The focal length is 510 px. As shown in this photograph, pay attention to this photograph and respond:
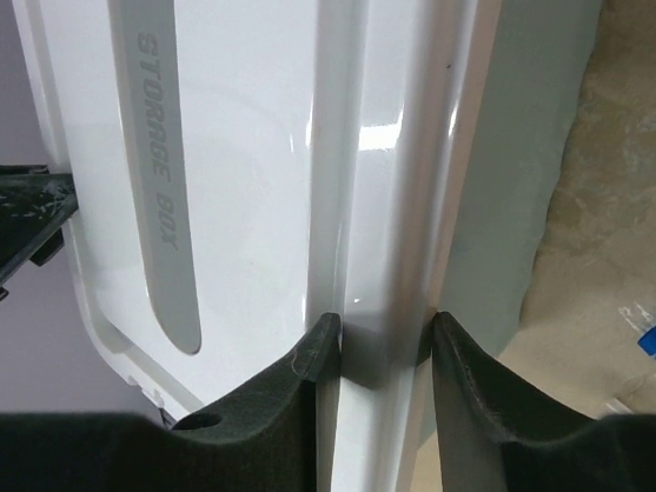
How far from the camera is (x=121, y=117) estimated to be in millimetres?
200

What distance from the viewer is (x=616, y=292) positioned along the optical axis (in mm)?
233

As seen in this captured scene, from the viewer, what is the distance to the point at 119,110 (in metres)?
0.199

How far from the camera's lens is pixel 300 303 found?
0.153 meters

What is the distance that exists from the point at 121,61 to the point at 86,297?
145 millimetres

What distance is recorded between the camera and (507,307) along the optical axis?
10.54 inches

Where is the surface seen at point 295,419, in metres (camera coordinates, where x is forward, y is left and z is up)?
(0.073, 0.005, -0.025)

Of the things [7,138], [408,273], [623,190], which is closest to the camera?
[408,273]

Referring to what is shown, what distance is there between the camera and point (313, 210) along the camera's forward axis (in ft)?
0.453

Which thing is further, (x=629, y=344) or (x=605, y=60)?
(x=629, y=344)

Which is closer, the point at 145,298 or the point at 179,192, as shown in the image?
the point at 179,192

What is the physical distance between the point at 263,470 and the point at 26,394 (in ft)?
2.582

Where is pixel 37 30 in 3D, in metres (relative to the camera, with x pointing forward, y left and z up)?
(0.227, 0.117, 0.088)

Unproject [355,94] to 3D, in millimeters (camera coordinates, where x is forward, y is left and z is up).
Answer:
(115, -6, 34)

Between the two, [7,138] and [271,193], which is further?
[7,138]

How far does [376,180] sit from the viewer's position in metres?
0.116

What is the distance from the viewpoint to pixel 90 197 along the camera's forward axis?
0.246 metres

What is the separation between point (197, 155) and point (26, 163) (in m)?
0.582

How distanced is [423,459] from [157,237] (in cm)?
28.5

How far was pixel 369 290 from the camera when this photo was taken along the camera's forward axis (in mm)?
127

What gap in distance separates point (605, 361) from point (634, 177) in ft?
0.322

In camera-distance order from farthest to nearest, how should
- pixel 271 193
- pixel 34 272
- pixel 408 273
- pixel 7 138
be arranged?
1. pixel 34 272
2. pixel 7 138
3. pixel 271 193
4. pixel 408 273

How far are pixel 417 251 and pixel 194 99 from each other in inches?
3.55
